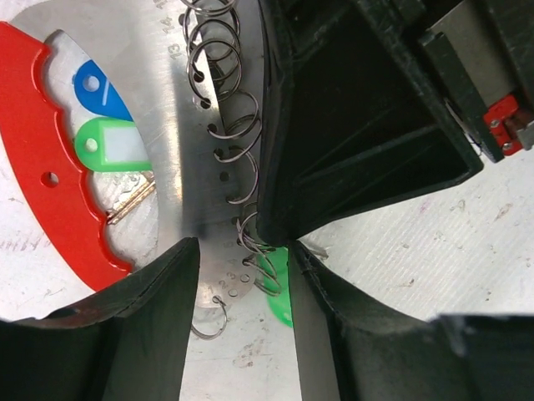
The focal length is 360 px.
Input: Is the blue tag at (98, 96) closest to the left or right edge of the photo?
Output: left
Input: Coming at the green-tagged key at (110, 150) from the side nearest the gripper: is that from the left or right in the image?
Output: right
